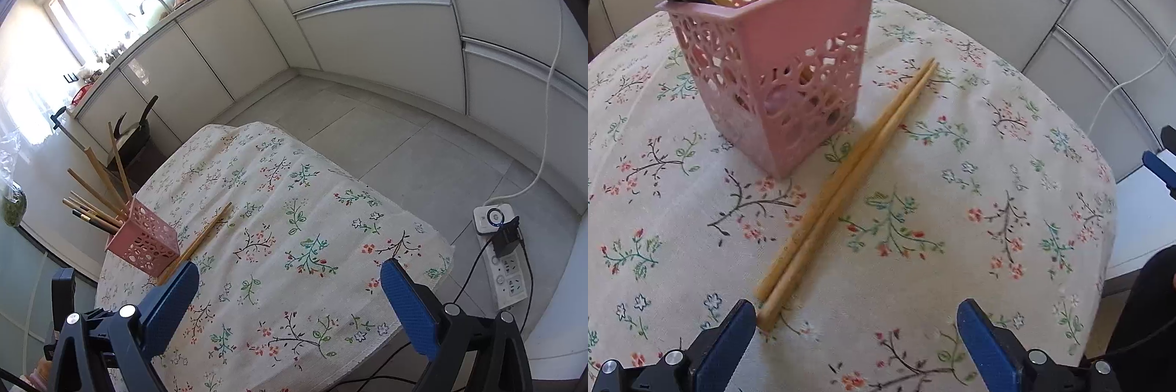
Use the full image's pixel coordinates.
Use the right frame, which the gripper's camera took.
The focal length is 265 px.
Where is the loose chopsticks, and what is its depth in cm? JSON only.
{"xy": [846, 192], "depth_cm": 13.7}
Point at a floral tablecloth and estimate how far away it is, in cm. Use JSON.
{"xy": [945, 218], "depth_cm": 14.6}
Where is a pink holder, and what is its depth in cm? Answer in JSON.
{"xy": [778, 77], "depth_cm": 7.8}
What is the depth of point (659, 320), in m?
0.103
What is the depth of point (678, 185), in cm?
12.9
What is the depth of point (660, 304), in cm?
10.6
